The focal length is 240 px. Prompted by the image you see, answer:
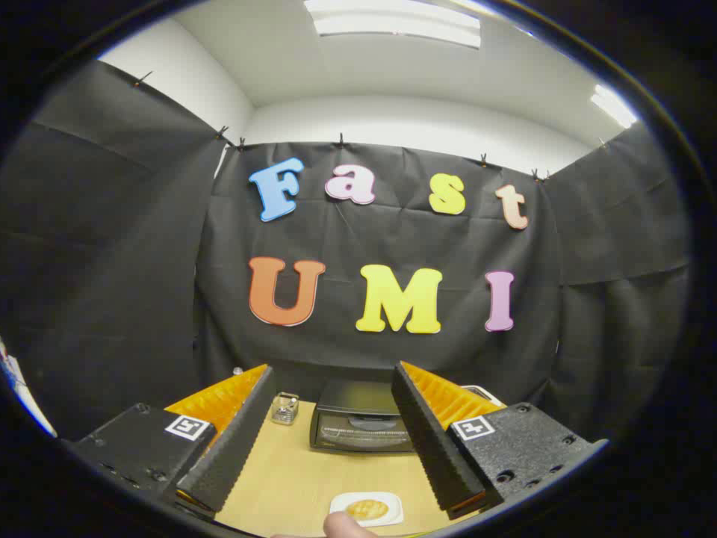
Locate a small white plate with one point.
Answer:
(392, 515)

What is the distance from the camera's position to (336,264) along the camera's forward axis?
3.218ft

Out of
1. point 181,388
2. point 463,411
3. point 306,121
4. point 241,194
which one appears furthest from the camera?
point 306,121

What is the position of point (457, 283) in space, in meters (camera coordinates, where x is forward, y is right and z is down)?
(0.995, 0.438, 0.071)

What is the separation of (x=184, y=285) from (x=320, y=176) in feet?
2.764

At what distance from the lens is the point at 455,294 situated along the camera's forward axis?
3.212 ft

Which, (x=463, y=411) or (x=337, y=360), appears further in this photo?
(x=337, y=360)

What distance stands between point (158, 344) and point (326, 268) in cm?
77.7

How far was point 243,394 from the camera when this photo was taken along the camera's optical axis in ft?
0.315

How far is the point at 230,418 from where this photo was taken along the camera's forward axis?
0.237 feet

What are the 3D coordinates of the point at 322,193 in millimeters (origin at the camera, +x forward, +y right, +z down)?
(1050, -161, -402)

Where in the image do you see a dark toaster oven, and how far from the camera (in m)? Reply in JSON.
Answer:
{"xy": [362, 425], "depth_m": 0.462}

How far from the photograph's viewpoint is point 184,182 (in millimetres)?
767

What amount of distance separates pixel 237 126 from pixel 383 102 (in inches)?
50.59

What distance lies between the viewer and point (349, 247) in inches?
39.54

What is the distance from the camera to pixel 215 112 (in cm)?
122.6

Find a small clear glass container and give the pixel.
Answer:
[284, 408]

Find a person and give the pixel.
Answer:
(346,525)

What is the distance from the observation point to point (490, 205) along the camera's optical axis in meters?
1.092

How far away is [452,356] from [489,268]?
0.485 metres

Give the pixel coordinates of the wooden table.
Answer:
(289, 477)

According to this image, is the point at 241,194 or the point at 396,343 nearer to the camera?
the point at 396,343
